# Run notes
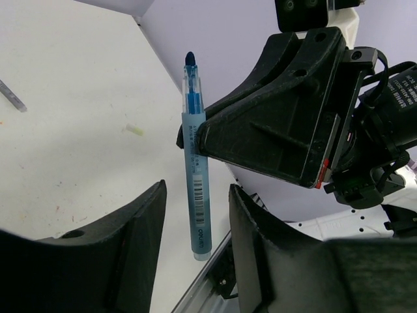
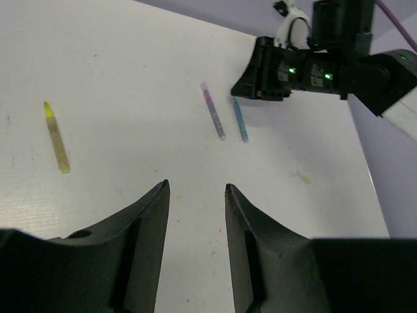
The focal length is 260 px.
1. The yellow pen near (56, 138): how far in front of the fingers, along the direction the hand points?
About 16 cm.
